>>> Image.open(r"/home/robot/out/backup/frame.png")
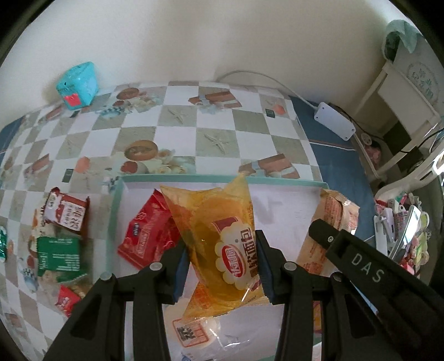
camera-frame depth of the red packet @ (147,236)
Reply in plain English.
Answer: 143 millimeters, roughly.
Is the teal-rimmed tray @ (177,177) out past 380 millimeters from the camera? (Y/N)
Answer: N
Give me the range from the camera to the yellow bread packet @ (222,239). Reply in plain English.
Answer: Roughly 94 millimeters from the viewpoint.
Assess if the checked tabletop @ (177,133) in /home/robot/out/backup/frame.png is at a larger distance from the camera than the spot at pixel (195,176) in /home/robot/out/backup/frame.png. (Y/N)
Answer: Y
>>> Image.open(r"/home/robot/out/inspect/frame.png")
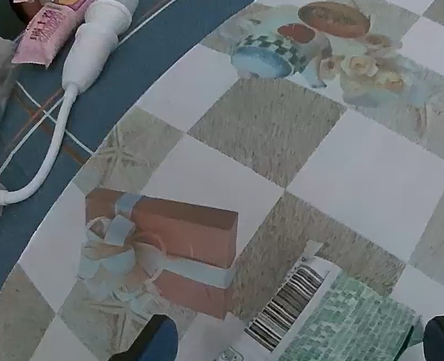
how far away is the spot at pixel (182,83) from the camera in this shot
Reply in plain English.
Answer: That's 210 millimeters.
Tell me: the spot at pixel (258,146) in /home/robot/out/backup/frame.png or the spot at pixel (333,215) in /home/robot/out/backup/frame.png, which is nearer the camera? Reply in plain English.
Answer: The nearer one is the spot at pixel (333,215) in /home/robot/out/backup/frame.png.
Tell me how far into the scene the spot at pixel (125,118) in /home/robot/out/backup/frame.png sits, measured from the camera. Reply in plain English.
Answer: It's 254 millimeters away.
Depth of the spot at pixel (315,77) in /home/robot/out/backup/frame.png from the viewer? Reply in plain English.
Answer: The spot at pixel (315,77) in /home/robot/out/backup/frame.png sits about 323 millimeters away.
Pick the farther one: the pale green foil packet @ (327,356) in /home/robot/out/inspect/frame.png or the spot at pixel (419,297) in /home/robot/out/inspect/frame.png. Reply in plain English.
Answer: That's the spot at pixel (419,297) in /home/robot/out/inspect/frame.png.
